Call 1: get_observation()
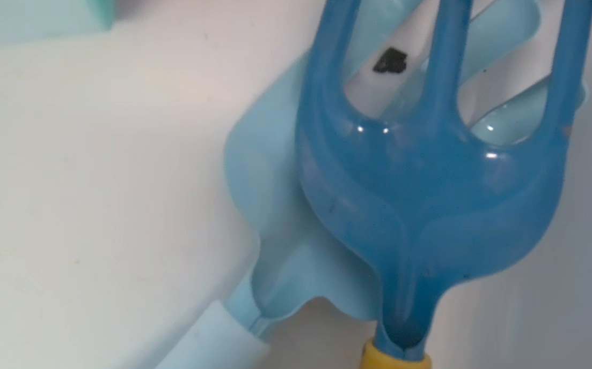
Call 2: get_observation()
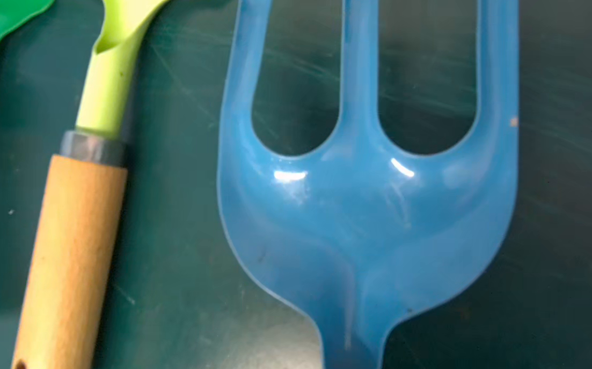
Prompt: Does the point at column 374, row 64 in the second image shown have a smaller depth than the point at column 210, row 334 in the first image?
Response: no

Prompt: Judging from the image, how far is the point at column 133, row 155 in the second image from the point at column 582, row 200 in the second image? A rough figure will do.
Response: about 15 cm

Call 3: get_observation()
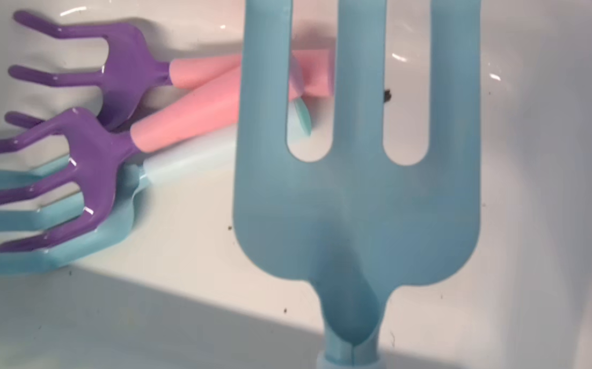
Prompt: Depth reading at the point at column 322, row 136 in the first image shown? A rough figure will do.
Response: about 9 cm

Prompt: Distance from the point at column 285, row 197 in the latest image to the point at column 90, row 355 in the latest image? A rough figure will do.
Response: about 21 cm

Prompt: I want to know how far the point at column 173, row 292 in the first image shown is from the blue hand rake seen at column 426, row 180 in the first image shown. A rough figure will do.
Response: about 7 cm

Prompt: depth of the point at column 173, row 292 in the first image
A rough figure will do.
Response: about 9 cm

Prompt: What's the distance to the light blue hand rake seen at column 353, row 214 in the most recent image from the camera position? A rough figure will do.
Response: about 10 cm

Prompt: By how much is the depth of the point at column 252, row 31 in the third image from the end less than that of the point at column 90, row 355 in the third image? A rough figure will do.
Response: 13 cm

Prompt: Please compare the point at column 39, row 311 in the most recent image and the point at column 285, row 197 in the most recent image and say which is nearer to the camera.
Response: the point at column 285, row 197 in the most recent image

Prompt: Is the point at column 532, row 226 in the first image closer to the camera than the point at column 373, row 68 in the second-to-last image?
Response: yes

